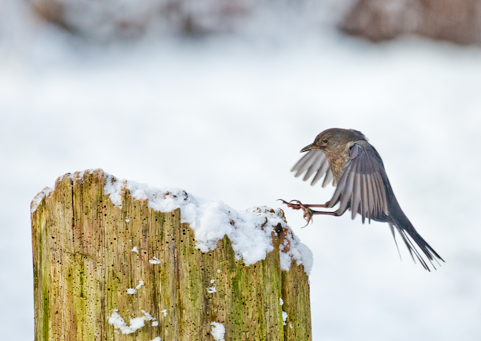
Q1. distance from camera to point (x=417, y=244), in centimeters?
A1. 57.4

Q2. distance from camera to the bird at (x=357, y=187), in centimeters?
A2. 53.4

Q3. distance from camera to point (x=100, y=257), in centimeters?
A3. 33.5

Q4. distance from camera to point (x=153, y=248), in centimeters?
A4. 33.3

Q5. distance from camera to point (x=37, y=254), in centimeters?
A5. 35.3

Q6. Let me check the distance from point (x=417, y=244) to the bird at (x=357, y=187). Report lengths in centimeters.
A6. 11.4

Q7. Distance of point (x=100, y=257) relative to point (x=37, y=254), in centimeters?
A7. 5.3

